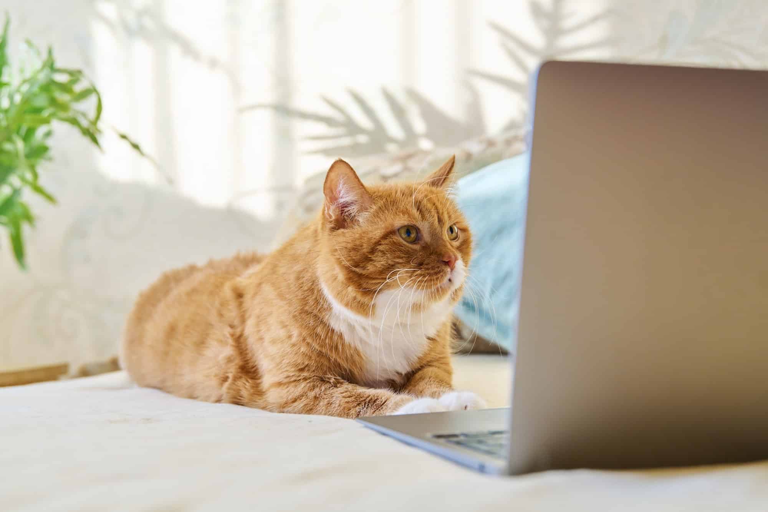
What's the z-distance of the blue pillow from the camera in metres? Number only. 1.38
